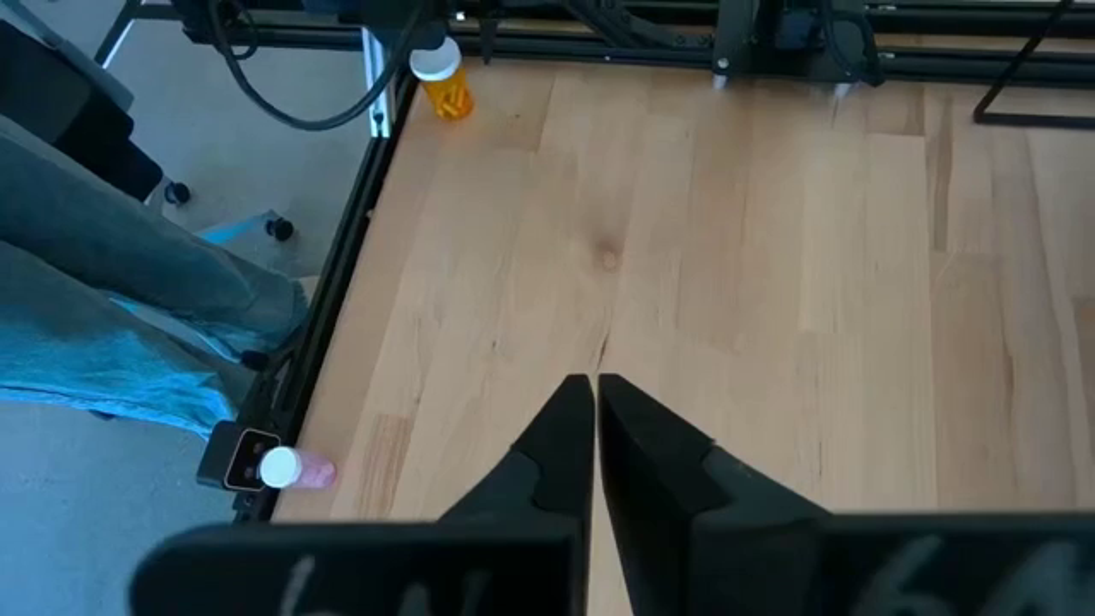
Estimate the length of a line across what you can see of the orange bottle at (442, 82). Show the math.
Actual span ~ 4.0 cm
Edge pixels: (424, 89), (464, 74)
Span in pixels = sqrt((464 - 424)**2 + (89 - 74)**2) = 43 px
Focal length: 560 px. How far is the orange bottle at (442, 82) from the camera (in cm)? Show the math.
Distance = focal length * actual span / span in pixels = 560 * 4.0 / 43 = 52.1 cm
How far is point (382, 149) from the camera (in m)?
0.55
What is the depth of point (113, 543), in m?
1.31
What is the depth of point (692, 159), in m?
0.49
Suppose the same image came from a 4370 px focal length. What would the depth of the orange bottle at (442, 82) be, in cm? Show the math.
Distance = focal length * actual span / span in pixels = 4370 * 4.0 / 43 = 406.5 cm
